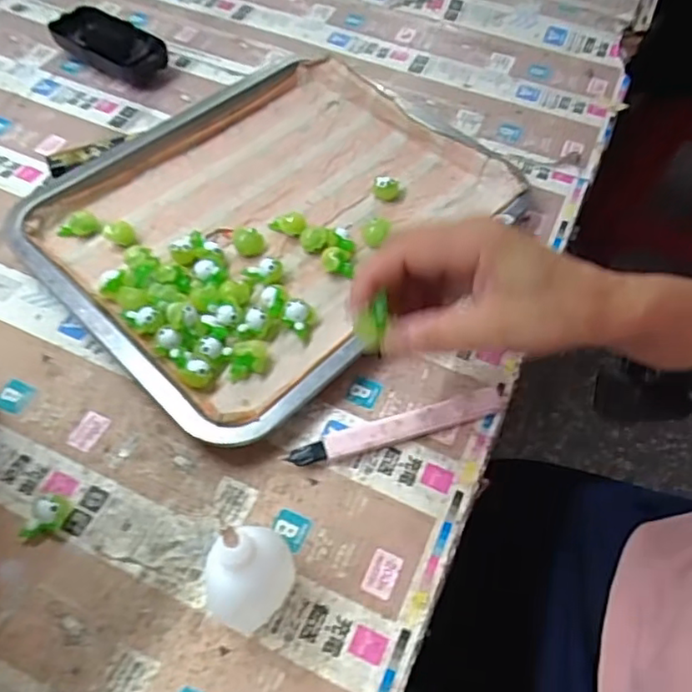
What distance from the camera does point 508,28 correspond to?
0.572 m

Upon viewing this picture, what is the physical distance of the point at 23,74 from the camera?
556mm

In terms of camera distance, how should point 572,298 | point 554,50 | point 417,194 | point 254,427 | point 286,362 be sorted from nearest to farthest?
1. point 572,298
2. point 254,427
3. point 286,362
4. point 417,194
5. point 554,50

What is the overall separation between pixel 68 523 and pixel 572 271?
11.72 inches

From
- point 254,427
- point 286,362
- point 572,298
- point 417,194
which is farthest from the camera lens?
point 417,194

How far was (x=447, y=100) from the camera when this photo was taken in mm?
538

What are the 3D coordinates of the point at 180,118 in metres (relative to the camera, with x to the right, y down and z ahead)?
(-0.137, -0.189, 0.526)

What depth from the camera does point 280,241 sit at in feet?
1.515

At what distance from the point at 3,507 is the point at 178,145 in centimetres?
29.4

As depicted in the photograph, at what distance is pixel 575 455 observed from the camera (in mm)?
1099

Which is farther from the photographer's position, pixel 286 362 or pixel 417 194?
pixel 417 194

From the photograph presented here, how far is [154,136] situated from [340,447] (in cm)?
30.8

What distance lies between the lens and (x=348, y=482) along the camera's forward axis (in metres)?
0.367

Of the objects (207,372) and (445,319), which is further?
(207,372)

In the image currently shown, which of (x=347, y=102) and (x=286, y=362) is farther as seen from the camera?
(x=347, y=102)

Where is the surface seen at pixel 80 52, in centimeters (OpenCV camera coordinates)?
(-22.8, -25.3, 54.6)

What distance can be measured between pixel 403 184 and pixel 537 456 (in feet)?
2.478

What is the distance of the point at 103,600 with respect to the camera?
0.332m

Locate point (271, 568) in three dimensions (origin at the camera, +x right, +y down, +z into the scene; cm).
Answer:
(-3.3, 9.9, 28.7)

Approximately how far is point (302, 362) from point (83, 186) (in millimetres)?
225

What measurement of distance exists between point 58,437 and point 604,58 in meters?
0.544

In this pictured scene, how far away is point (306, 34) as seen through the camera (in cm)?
57.9

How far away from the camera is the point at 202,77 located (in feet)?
1.828
